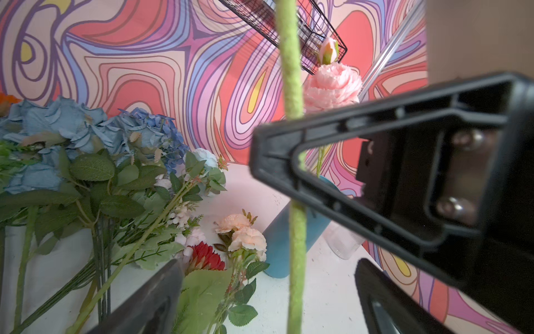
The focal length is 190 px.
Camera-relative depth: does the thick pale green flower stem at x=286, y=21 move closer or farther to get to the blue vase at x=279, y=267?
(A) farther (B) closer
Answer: (A)
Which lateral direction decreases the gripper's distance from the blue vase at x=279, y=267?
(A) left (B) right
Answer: (B)
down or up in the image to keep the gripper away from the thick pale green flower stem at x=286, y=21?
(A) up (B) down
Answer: (B)
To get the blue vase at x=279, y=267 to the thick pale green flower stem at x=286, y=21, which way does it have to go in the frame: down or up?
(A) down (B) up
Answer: (B)
